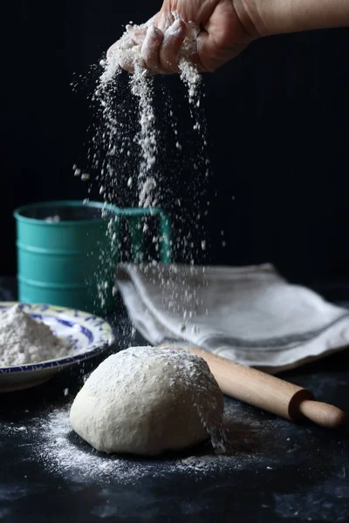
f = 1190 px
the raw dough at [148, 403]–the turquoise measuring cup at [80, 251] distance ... 0.4 meters
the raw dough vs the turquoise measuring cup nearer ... the raw dough
